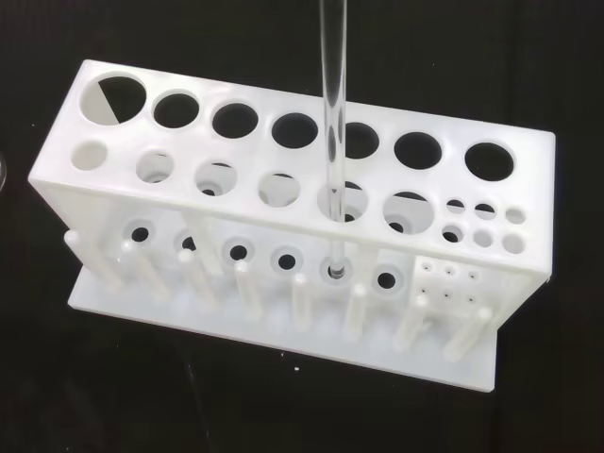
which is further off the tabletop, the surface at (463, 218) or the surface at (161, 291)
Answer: It's the surface at (463, 218).
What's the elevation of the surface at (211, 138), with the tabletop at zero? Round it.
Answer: Its height is 0.09m.
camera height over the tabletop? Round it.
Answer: The camera is at 0.31m.
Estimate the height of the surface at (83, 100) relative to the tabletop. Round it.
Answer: It's 0.09m up.
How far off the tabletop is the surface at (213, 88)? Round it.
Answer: Its height is 0.09m.
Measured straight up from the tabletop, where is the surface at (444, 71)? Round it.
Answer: It's 0.00m up.
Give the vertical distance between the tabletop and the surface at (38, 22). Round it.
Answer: Its height is 0.00m.
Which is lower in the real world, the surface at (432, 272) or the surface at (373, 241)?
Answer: The surface at (432, 272) is lower.
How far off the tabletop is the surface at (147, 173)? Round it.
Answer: It's 0.08m up.
